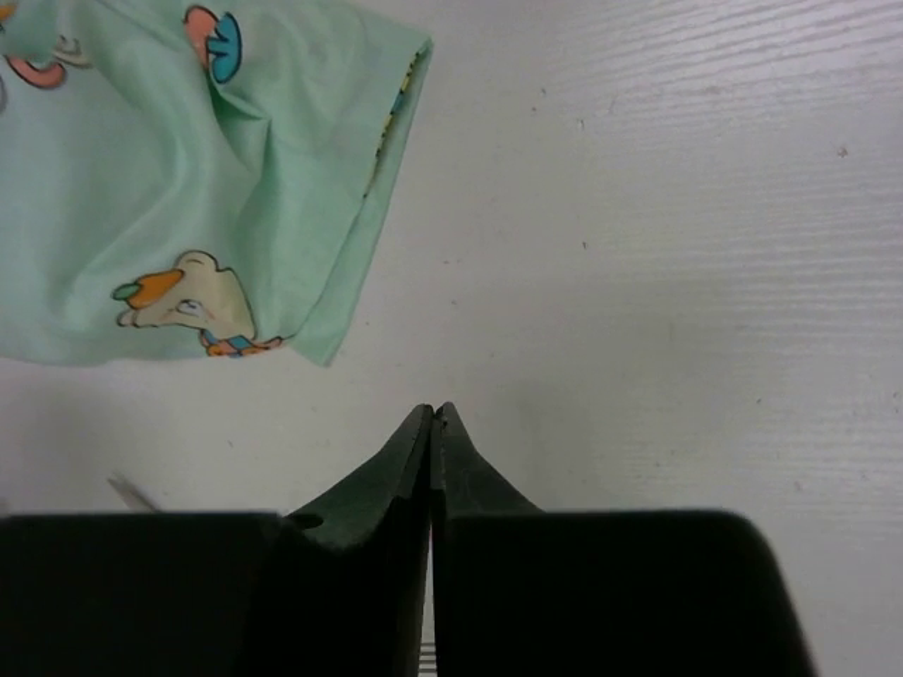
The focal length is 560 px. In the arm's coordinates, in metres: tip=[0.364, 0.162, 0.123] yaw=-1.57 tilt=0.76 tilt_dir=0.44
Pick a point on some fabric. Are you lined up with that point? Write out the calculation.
Fabric: at (236, 261)
Going straight down, the gripper lands at: (525, 347)
Offset right in the picture ≈ -0.132 m
Offset up in the picture ≈ 0.035 m
Picture right, in the arm's axes = (cos(yaw), sin(yaw)) = (cos(-1.57), sin(-1.57)) = (0.001, -1.000)
Picture up, in the arm's axes = (-sin(yaw), cos(yaw)) = (1.000, 0.001)
Move = offset right * picture right + offset up * picture up = -0.132 * (0.001, -1.000) + 0.035 * (1.000, 0.001) = (0.035, 0.132) m
Target = tip + move = (0.364, 0.162) + (0.035, 0.132) = (0.399, 0.294) m
Distance to move = sqrt(0.035^2 + 0.132^2) = 0.137 m
Lined up (within 0.02 m)? 0.137 >= 0.02, so no
